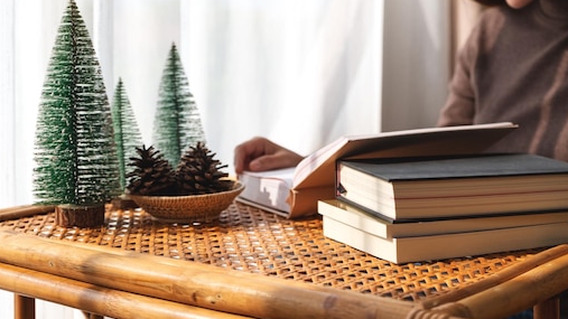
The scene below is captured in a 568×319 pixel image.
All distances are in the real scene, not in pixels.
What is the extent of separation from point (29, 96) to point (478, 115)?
79 cm

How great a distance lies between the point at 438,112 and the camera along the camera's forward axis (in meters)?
1.70

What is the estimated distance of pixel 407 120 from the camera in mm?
1681

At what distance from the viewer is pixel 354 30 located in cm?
156

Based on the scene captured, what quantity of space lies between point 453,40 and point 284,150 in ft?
2.40

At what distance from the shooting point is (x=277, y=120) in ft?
4.89

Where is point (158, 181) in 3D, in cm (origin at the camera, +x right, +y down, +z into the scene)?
(-15, 3, 91)

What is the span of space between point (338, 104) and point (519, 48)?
1.23ft

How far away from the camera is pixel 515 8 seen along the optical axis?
1357 mm

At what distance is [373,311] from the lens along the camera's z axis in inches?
22.5

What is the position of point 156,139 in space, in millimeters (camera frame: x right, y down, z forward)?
(-178, -28, 1073)

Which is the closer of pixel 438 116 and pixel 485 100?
pixel 485 100

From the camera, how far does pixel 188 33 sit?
4.40ft

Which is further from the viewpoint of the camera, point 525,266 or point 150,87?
point 150,87

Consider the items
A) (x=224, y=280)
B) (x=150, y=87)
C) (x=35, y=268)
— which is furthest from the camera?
(x=150, y=87)

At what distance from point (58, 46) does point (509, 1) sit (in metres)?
0.80

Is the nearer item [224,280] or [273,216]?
[224,280]

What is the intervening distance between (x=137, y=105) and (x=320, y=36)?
43cm

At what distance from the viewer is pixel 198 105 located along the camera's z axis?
1.36 metres

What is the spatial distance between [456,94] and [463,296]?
911mm

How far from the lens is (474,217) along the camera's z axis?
2.50 ft

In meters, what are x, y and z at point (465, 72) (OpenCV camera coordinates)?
(0.35, -0.17, 1.48)

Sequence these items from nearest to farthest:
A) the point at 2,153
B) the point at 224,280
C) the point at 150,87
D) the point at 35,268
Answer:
1. the point at 224,280
2. the point at 35,268
3. the point at 2,153
4. the point at 150,87
